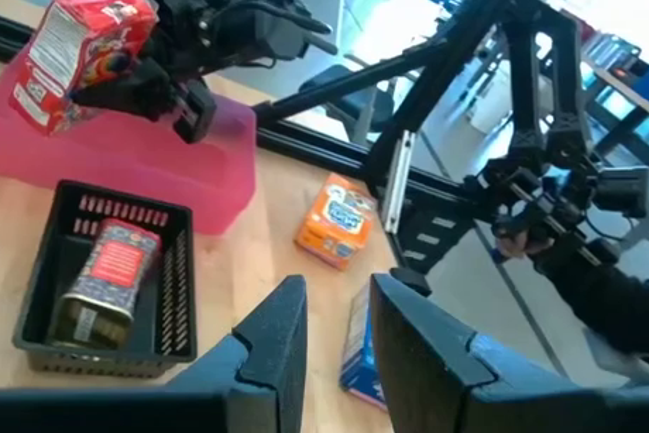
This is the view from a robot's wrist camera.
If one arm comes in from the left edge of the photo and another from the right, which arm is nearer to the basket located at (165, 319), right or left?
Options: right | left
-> left
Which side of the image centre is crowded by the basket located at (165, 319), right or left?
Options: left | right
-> left
